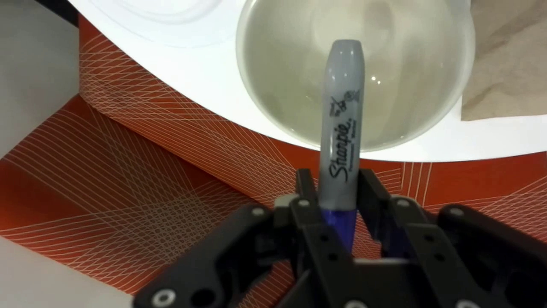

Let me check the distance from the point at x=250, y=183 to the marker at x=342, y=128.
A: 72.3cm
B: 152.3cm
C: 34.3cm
A

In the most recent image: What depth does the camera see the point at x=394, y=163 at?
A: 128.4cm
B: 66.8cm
B

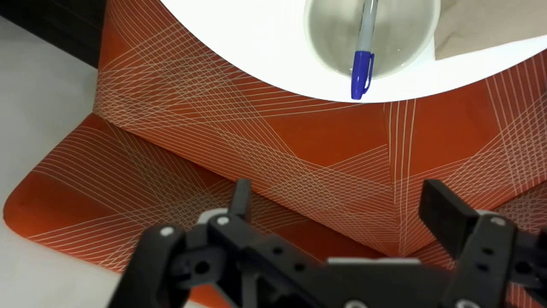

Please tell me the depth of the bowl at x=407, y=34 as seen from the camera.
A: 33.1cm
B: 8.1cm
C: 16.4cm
A

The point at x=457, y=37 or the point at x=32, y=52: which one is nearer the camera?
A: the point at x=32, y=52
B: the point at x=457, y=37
B

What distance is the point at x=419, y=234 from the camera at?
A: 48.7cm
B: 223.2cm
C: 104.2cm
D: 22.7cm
C

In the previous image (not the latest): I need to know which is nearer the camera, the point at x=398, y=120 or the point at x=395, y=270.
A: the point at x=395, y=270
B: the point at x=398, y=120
A

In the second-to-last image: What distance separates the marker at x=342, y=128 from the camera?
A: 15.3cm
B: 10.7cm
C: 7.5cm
A

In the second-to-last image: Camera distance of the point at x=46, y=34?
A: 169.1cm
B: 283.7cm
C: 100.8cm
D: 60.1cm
C

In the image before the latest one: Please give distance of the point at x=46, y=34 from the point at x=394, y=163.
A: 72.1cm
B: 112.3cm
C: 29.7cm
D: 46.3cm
B

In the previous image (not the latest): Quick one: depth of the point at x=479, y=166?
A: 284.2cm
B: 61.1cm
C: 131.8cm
B

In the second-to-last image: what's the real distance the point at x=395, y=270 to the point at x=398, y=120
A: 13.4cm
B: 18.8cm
A

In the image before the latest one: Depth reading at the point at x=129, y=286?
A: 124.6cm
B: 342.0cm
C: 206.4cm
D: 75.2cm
D

